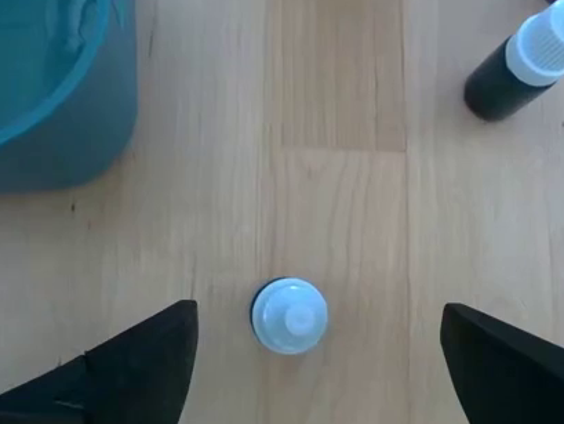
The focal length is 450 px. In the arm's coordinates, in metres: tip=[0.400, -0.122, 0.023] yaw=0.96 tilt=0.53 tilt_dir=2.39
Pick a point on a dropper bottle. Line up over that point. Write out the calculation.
Dropper bottle: at (287, 318)
Spot straight below the gripper: (318, 321)
Gap right in the image: about -0.009 m
Gap up in the image: about 0.001 m
Image right, in the arm's axes = (cos(yaw), sin(yaw)) = (cos(0.96), sin(0.96)) = (0.574, 0.819)
Image up, in the arm's axes = (-sin(yaw), cos(yaw)) = (-0.819, 0.574)
Move = gap right * image right + gap up * image up = -0.009 * (0.574, 0.819) + 0.001 * (-0.819, 0.574) = (-0.006, -0.007) m
Target = tip + move = (0.400, -0.122) + (-0.006, -0.007) = (0.394, -0.129) m
Length of the move = sqrt((-0.006)^2 + (-0.007)^2) = 0.009 m
Already lined up (within 0.02 m)? 0.009 < 0.02, so yes
